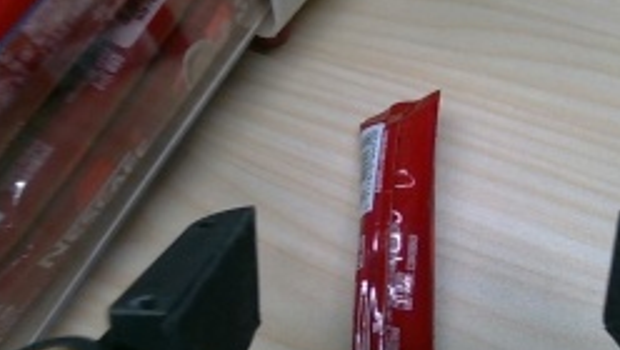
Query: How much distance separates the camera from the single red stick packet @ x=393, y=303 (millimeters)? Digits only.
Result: 129
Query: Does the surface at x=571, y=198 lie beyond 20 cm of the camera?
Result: Nope
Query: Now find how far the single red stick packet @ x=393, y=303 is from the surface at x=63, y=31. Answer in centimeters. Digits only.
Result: 9.1
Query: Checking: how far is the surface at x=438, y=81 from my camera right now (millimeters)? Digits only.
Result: 183
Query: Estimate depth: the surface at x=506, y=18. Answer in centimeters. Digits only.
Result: 19.7
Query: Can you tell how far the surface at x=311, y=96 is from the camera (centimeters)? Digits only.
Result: 18.4
